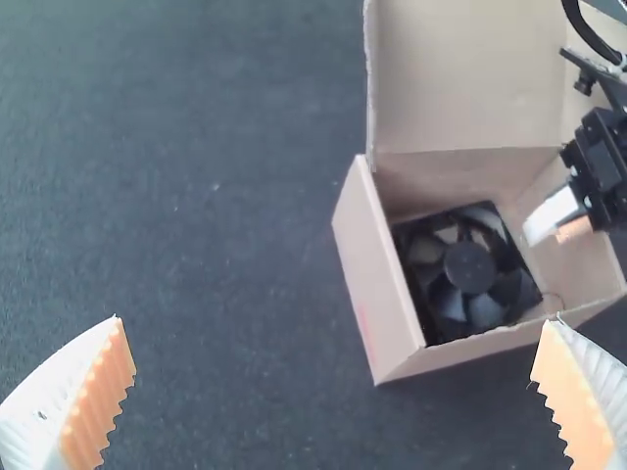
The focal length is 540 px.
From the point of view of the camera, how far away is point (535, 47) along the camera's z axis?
1.111 feet

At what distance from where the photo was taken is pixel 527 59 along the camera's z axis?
0.340 metres

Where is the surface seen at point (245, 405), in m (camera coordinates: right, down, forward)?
(-0.061, 0.105, 0.337)

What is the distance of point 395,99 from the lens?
319mm

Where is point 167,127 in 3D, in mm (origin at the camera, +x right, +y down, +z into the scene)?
(-143, -98, 423)

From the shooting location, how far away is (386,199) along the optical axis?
390 mm

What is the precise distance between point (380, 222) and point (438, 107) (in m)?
0.086

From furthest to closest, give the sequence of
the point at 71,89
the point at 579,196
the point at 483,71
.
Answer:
1. the point at 71,89
2. the point at 483,71
3. the point at 579,196

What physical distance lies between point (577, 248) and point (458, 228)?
97 millimetres

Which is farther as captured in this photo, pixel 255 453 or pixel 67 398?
pixel 255 453

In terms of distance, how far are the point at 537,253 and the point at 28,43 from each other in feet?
1.775

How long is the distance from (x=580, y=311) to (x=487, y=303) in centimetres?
7.0

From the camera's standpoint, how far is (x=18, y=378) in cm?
30.4

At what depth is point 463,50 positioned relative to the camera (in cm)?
32.2

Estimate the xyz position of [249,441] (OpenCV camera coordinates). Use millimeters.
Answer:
(-57, 127, 326)

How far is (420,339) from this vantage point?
0.943 feet

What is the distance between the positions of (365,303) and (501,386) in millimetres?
126

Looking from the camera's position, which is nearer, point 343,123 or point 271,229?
point 271,229

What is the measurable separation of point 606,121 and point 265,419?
282 mm

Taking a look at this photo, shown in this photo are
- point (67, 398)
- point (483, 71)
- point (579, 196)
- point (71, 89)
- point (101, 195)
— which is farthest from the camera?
point (71, 89)

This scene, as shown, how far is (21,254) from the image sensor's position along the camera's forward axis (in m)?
0.345

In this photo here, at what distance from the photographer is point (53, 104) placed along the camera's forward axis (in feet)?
1.349

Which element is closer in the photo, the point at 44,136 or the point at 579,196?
the point at 579,196
